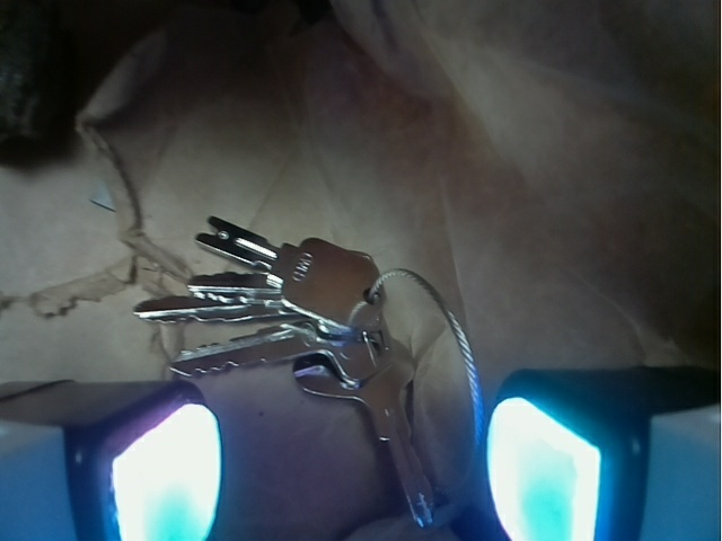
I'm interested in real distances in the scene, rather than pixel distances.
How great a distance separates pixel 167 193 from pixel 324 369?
62 millimetres

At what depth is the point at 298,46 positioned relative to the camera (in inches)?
3.99

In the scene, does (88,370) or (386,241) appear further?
(386,241)

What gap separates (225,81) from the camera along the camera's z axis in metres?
0.10

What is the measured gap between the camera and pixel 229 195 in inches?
3.94

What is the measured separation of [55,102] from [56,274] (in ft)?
0.13

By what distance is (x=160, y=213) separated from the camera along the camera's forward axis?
94 mm

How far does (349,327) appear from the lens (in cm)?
10.0

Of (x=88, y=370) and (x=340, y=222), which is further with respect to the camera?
(x=340, y=222)

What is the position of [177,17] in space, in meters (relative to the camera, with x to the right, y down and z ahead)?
(-0.046, -0.071, 0.097)

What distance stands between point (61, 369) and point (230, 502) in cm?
5.2

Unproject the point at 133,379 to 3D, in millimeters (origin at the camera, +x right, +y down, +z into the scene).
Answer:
(-50, 25, 87)

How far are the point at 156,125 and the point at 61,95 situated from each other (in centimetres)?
2.2

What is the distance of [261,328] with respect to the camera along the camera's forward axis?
97mm

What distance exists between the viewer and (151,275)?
0.301ft

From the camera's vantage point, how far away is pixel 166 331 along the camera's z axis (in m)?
0.09

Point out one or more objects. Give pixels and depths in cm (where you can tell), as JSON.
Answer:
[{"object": "thin wire ring", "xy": [452, 326]}, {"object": "silver keys", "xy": [306, 310], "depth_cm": 9.8}]
